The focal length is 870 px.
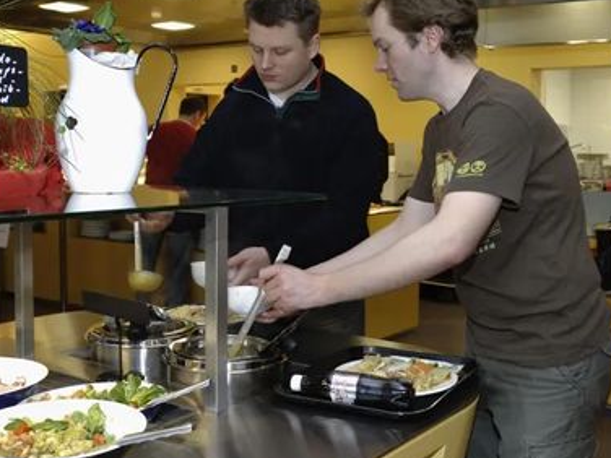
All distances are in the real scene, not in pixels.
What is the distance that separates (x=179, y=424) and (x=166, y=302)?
1.20 m

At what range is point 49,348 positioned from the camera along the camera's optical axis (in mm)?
1713

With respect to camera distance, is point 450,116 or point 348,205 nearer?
point 450,116

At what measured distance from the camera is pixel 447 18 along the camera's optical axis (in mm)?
1568

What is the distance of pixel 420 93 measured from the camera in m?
1.66

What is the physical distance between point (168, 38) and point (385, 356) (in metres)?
7.73

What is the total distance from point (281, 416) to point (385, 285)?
0.29 meters

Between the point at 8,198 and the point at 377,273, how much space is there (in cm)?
59

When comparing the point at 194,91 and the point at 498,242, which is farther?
the point at 194,91

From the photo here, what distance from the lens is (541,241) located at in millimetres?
1577

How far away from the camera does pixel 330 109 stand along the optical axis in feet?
7.58

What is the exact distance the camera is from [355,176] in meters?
2.30

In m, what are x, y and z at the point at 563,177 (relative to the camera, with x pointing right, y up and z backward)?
(0.48, 0.09, -1.59)

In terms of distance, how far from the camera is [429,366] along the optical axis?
155cm

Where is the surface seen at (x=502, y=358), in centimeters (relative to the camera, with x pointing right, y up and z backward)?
(37, -24, -163)

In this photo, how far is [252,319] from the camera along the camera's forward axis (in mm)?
1493

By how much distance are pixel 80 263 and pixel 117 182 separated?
5.13m

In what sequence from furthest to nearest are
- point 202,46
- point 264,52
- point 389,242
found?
point 202,46, point 264,52, point 389,242

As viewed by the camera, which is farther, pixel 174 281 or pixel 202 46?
pixel 202 46

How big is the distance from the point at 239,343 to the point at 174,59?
51 centimetres

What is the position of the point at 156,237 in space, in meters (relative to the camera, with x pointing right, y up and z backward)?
(-0.36, -0.02, -2.13)

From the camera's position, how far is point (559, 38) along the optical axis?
4.34 metres

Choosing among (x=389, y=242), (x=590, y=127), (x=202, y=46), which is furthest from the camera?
(x=202, y=46)
